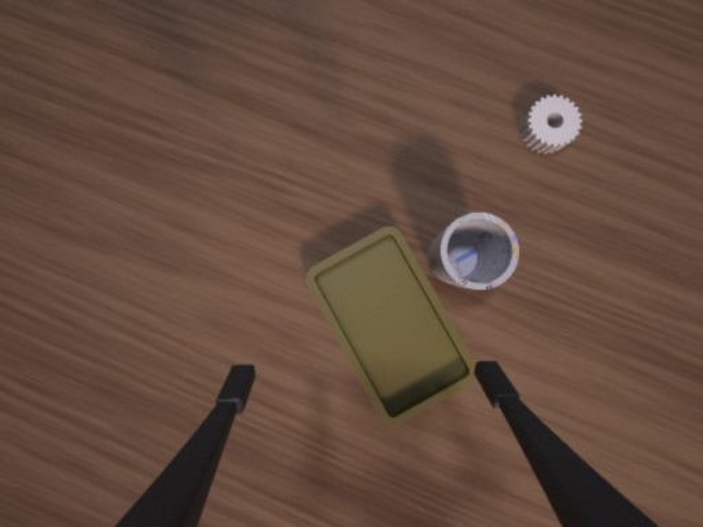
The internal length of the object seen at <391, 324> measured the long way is 129 millimeters.
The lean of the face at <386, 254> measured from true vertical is 90°.
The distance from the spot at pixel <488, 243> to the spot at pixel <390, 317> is 97 millimeters.
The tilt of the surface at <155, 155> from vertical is 90°.
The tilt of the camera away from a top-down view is 4°.
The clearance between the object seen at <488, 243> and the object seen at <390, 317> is 8 millimeters.
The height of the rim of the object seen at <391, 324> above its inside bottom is 9 millimeters.
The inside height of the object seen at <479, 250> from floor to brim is 52 millimeters.
